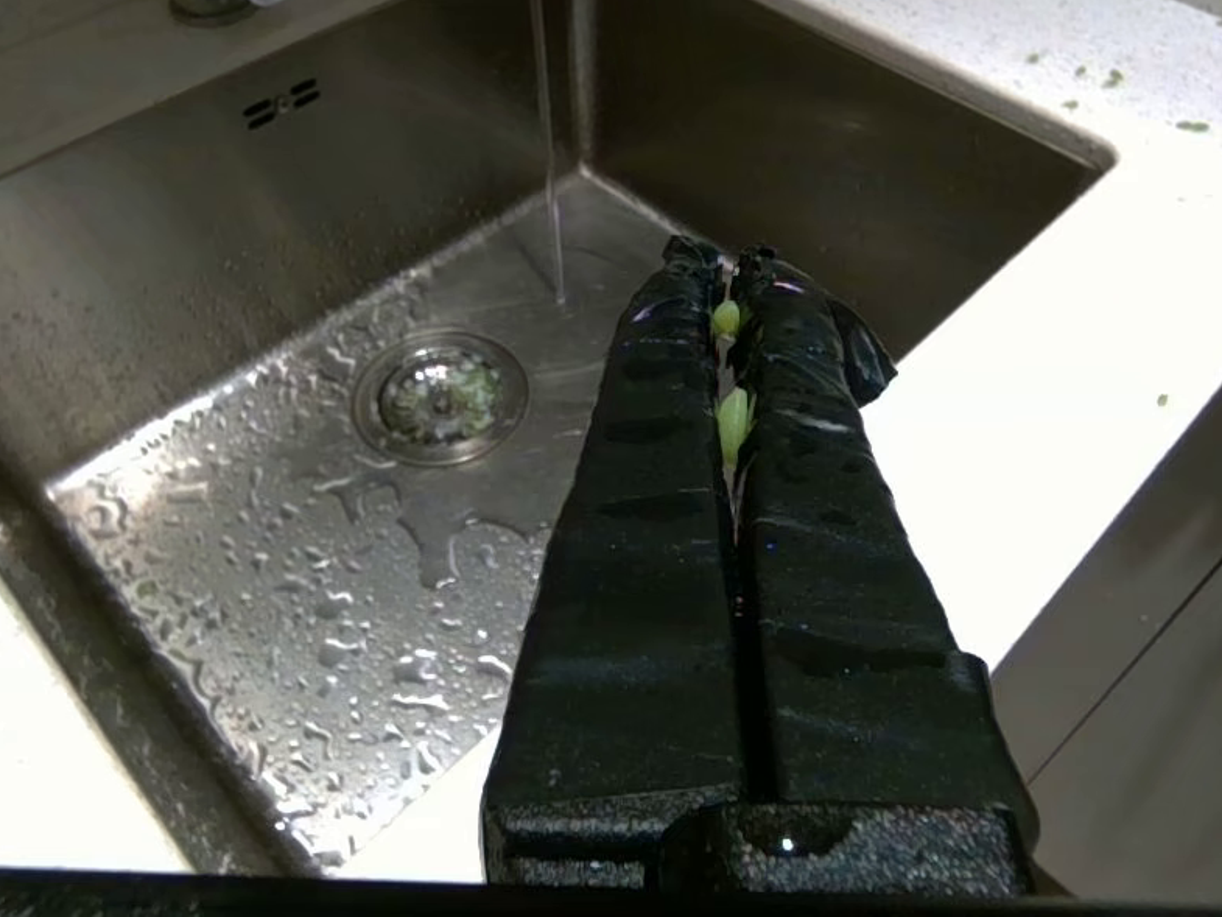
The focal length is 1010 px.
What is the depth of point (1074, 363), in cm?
41.0
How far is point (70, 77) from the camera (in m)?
0.55
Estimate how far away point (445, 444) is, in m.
0.64
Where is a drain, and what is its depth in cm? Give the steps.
Pixel: (438, 397)
Edges: (354, 399), (526, 399)
Size in pixels = 526 - 354 = 172 px
Actual size ≈ 11.3 cm
Depth = focal length · actual size / size in pixels = 1010 · 11.3 / 172 = 66.4 cm
